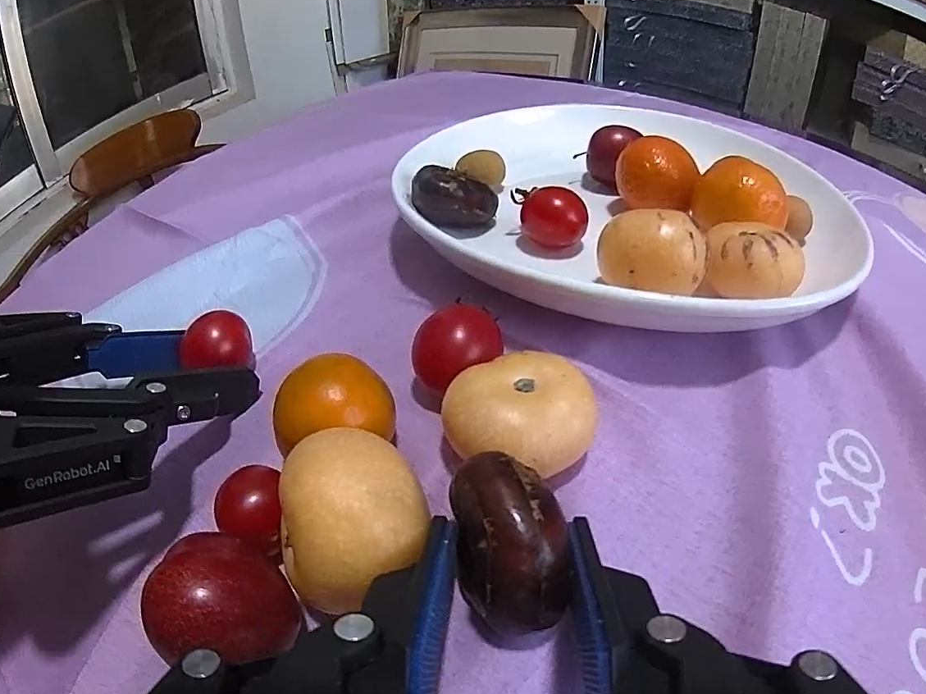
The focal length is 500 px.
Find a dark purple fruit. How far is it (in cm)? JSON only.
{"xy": [512, 543], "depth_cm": 10.4}
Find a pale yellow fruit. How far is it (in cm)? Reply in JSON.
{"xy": [352, 518], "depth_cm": 10.1}
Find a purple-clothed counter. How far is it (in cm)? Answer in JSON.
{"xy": [803, 445], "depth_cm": 15.7}
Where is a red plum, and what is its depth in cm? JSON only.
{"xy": [221, 600], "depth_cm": 9.3}
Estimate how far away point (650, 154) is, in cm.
22.2
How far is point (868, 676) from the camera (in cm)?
10.1
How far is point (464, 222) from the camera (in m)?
0.228
